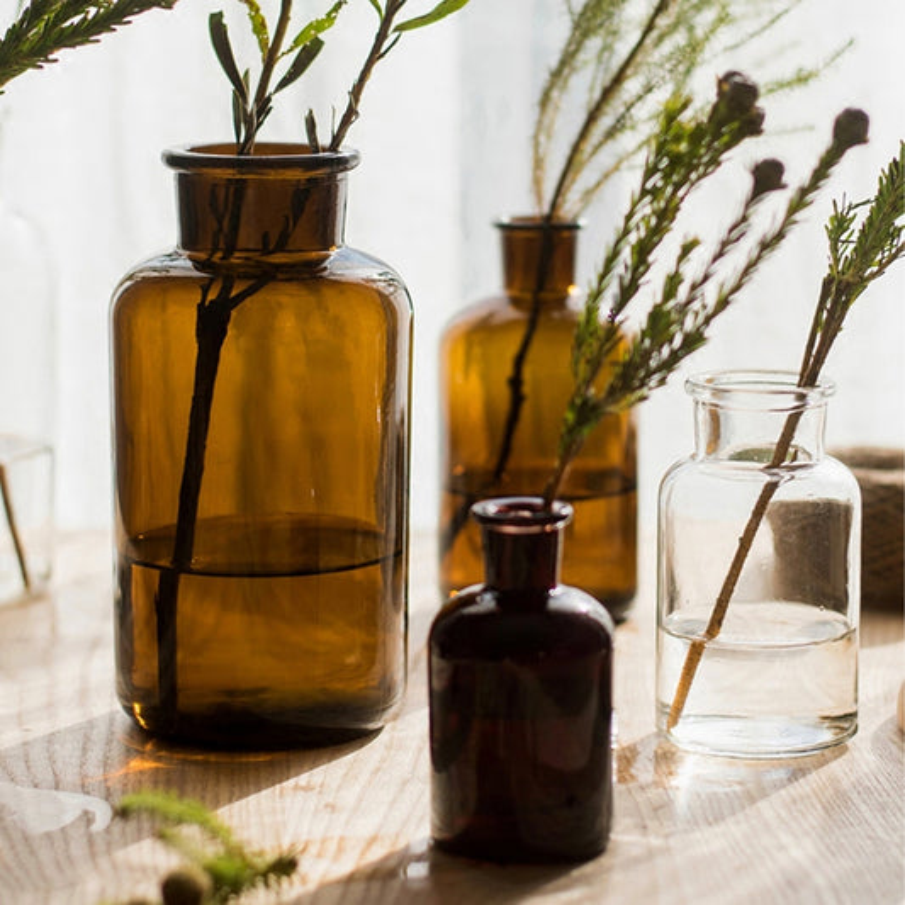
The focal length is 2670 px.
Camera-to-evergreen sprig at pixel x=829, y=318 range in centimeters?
About 88.4 cm.
